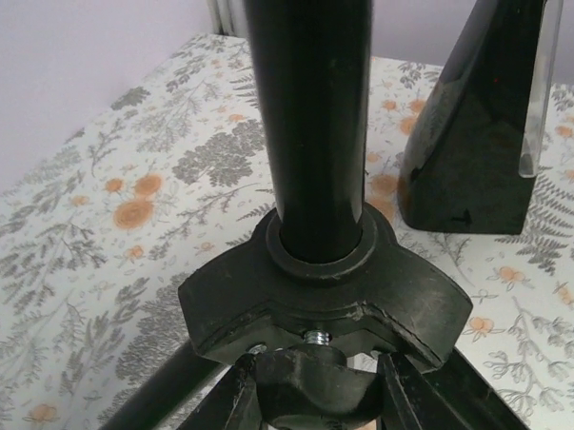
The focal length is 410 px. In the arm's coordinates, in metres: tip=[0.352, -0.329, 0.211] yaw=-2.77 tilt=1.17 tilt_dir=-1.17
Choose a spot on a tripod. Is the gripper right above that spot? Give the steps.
Tripod: pixel (318, 295)
Spot straight below the gripper: (323, 376)
Offset right in the picture ≈ 0.000 m
Offset up in the picture ≈ 0.012 m
Picture right, in the arm's axes = (cos(yaw), sin(yaw)) = (cos(-2.77), sin(-2.77)) = (-0.932, -0.363)
Picture up, in the arm's axes = (-sin(yaw), cos(yaw)) = (0.363, -0.932)
Move = offset right × picture right + offset up × picture up = 0.000 × (-0.932, -0.363) + 0.012 × (0.363, -0.932) = (0.004, -0.011) m
Goal = tip + move = (0.352, -0.329) + (0.004, -0.011) = (0.356, -0.340) m
Length of the move = √(0.004² + (-0.011)²) = 0.012 m
Lined up (within 0.02 m)? 0.012 < 0.02, so yes
